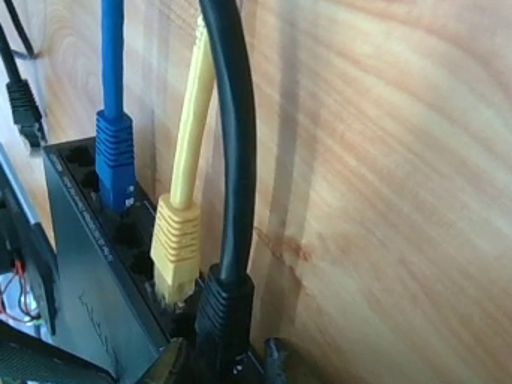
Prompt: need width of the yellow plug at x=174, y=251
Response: 1.3 cm.

